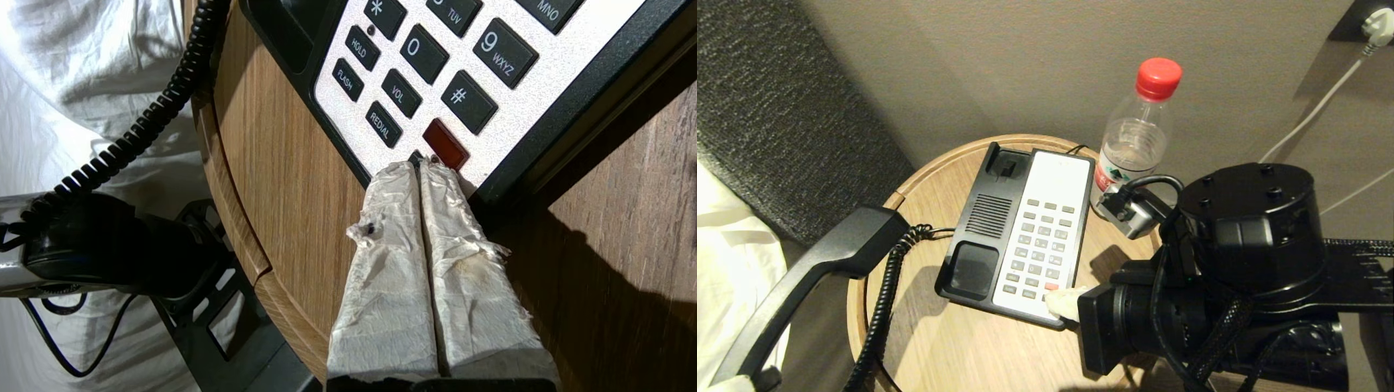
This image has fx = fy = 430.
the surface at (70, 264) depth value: 378mm
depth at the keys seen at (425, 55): 128mm
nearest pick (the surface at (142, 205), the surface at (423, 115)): the surface at (423, 115)
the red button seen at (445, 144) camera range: 127mm
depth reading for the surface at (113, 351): 722mm
